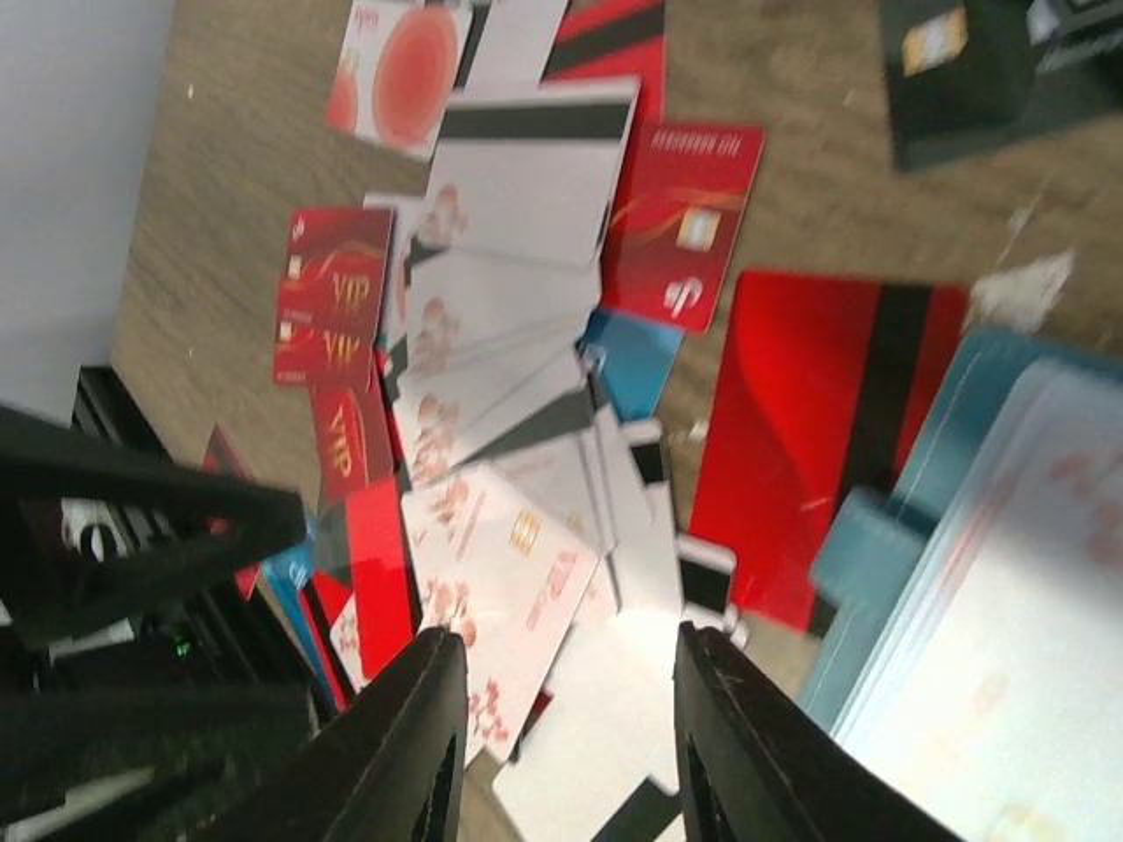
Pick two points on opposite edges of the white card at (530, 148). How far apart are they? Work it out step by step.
Physical size ≈ 5.3 cm
Opposite edges: (513, 255), (541, 89)
Apparent size = √((541 − 513)² + (255 − 89)²) = 168 px
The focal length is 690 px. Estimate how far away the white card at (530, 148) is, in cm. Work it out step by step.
Distance from the camera = focal length × physical size / apparent size = 690 × 5.3 / 168 = 21.8 cm
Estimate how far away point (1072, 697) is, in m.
0.117
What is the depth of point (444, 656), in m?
0.087
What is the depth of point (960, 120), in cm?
14.3
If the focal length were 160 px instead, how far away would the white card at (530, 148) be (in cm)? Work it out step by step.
Distance from the camera = focal length × physical size / apparent size = 160 × 5.3 / 168 = 5.0 cm
